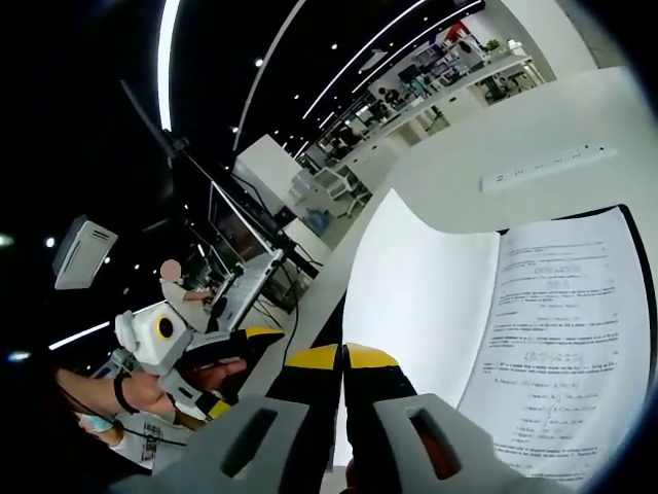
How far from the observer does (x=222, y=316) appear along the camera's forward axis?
564mm

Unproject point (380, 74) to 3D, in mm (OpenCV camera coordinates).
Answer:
(1114, -4561, 4134)

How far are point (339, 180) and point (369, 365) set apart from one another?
317.1cm

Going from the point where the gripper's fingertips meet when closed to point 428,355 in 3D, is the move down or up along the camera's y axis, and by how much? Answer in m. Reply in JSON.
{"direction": "down", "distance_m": 0.037}

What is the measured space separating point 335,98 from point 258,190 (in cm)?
321.2

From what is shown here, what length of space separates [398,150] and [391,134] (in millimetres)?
255

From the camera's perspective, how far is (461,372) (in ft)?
0.486

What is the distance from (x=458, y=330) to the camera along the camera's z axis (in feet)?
0.589

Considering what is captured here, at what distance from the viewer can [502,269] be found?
0.183 m

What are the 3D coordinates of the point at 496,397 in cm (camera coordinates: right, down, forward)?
(12.3, 11.3, 10.4)

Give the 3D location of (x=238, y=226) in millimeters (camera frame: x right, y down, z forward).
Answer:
(-265, -65, 531)

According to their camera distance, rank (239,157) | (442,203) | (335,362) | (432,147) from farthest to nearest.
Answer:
1. (239,157)
2. (432,147)
3. (442,203)
4. (335,362)

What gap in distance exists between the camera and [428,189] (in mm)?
480

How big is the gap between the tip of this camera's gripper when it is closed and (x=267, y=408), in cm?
8.0

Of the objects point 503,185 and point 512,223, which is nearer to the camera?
point 512,223

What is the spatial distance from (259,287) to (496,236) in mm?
476

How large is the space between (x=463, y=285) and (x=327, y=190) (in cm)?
333.9

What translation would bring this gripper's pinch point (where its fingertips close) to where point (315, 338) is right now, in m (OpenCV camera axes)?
(-0.047, 0.102, 0.261)

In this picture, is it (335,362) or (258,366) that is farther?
(258,366)

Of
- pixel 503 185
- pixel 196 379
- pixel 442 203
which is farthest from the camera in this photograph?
pixel 442 203

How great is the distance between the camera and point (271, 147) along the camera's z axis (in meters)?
4.310

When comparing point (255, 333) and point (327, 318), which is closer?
point (255, 333)

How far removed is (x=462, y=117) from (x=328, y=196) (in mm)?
2403

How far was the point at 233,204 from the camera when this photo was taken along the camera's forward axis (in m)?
0.462

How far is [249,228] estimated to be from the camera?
1.577 ft

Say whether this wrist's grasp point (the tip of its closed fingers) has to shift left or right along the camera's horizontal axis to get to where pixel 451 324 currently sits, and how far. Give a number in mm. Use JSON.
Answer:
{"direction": "right", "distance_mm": 109}

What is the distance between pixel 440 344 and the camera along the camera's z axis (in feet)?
0.588
